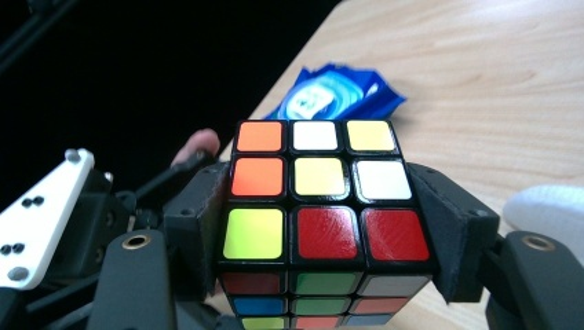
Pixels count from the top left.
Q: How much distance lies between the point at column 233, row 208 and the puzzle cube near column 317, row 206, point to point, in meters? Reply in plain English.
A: About 0.025 meters, straight-line.
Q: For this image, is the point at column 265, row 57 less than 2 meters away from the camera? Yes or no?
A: yes
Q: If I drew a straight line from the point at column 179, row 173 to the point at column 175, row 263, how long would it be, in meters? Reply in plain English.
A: About 0.128 meters, straight-line.
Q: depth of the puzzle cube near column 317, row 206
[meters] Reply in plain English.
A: Maybe 0.088 meters.
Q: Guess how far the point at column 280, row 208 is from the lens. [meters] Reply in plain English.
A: The point at column 280, row 208 sits about 0.089 meters away.
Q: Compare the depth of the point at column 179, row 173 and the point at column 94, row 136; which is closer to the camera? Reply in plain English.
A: Going with the point at column 179, row 173.
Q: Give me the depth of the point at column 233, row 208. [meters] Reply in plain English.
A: Around 0.089 meters.
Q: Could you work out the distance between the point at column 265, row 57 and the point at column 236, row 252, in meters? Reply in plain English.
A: About 1.226 meters, straight-line.
